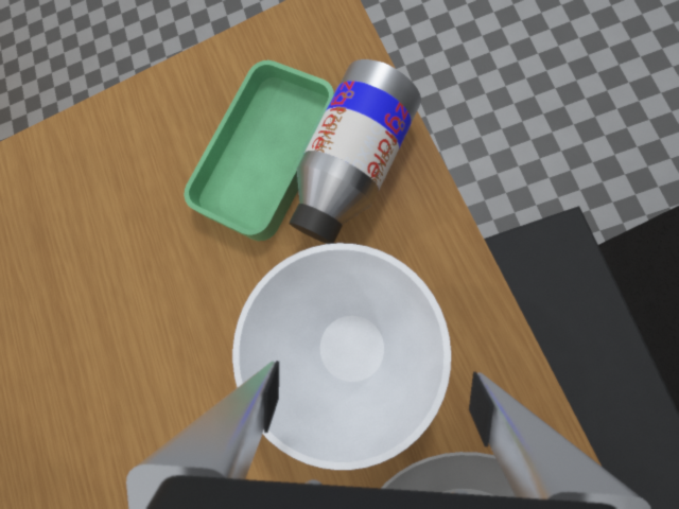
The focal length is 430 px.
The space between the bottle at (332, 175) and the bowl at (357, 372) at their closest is 0.02 m.
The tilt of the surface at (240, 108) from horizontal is 88 degrees.
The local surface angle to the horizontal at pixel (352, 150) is 18 degrees.
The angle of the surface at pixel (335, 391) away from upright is 34 degrees.
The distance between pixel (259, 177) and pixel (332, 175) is 0.08 m.
